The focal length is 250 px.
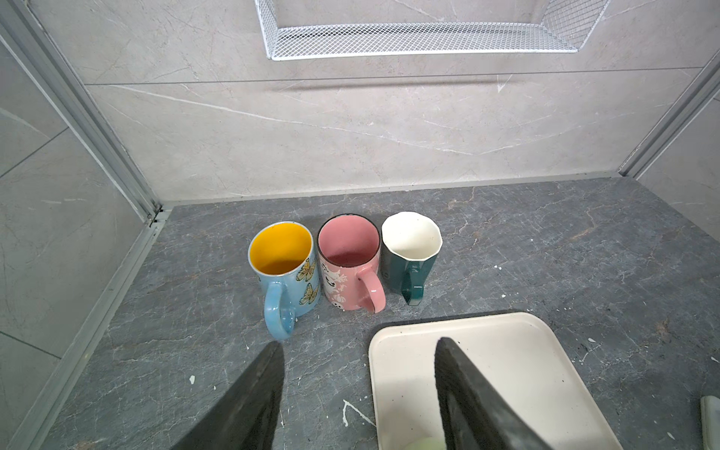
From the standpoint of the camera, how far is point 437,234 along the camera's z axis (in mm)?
355

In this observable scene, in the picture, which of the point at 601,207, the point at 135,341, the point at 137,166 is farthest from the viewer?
the point at 601,207

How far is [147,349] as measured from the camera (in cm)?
35.3

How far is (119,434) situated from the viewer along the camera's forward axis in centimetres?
29.3

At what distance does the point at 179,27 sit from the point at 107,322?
0.431 metres

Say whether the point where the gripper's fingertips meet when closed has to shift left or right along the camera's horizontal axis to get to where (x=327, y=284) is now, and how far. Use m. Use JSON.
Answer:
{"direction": "left", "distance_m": 0.045}

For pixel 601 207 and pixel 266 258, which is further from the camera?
pixel 601 207

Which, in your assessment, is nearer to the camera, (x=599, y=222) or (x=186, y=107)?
(x=186, y=107)

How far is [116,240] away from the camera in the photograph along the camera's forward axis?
0.497m

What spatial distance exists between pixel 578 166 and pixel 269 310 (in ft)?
2.615

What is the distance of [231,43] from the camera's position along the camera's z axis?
39.9 centimetres

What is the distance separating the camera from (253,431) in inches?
3.03

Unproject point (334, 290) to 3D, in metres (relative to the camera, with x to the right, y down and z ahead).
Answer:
(-0.036, 0.102, 0.355)

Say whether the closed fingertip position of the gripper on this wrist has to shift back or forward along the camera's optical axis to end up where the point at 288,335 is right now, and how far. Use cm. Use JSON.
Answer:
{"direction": "forward", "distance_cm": 22.8}

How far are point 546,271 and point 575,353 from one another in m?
0.129

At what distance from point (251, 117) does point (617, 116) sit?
797 mm

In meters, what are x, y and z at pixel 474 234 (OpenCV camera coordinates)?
(0.228, 0.040, 0.503)

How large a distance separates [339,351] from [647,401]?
39.8cm

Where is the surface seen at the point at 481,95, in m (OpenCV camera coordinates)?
(0.242, -0.220, 0.502)

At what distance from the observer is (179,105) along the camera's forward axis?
451 mm

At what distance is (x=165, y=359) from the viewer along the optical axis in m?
0.345

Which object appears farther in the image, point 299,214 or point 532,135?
point 532,135

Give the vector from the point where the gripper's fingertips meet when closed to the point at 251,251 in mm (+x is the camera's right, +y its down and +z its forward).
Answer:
(-140, -5, 234)

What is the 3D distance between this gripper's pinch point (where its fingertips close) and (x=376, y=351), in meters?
0.289

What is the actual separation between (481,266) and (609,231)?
302 mm

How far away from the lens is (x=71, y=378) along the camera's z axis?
0.335 meters

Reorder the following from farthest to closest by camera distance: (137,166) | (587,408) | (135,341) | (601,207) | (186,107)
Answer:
(601,207) → (137,166) → (186,107) → (135,341) → (587,408)
